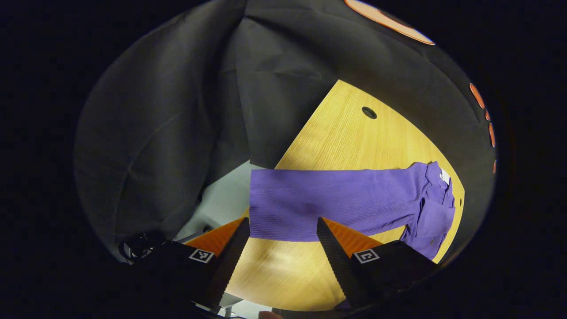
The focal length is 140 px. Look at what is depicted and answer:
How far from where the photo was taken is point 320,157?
10.78 inches

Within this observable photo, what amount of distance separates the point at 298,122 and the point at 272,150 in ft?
0.970

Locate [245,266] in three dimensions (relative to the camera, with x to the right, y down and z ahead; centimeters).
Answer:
(-6.0, 18.8, 16.3)

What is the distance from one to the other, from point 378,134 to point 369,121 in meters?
0.055

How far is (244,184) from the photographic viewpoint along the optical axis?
0.928 m

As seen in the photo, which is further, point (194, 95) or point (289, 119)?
point (289, 119)

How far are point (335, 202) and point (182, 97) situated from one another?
1.717ft

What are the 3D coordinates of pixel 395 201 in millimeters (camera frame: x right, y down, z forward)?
(258, 100, 238)

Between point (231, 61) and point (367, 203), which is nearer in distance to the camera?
point (367, 203)

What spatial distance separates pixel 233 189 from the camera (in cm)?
89.6

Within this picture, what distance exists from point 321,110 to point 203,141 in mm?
494

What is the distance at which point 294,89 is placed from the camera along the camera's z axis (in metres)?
0.545

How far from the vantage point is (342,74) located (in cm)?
39.9

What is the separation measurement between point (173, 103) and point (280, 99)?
17.80 inches

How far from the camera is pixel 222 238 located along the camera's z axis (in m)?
0.096

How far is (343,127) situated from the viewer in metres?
0.320

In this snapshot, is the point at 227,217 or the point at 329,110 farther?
the point at 227,217

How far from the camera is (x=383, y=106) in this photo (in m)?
0.401

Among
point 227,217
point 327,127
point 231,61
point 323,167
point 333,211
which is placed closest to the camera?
point 333,211

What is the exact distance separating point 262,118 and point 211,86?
1.101 feet

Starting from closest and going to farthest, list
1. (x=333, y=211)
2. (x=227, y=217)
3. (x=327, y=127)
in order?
(x=333, y=211)
(x=327, y=127)
(x=227, y=217)

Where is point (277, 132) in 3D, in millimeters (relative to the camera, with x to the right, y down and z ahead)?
(-32, -196, 772)

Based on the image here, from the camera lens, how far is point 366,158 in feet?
0.948
